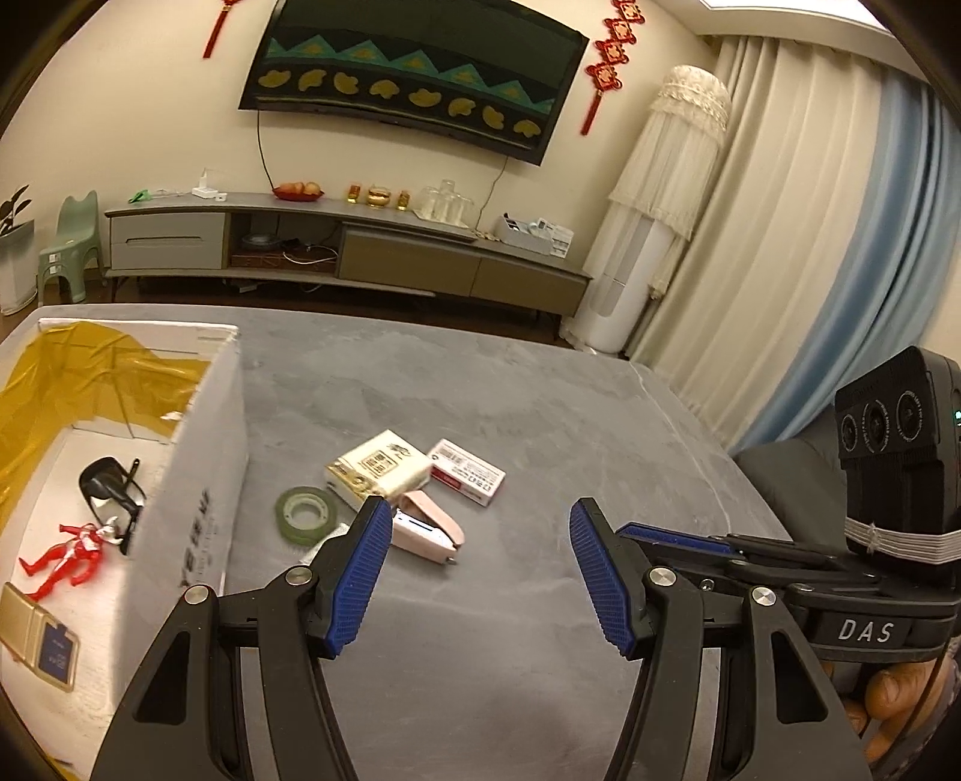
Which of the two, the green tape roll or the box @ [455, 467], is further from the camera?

box

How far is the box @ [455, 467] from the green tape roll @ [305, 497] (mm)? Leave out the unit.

132

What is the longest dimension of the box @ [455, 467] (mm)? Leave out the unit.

68

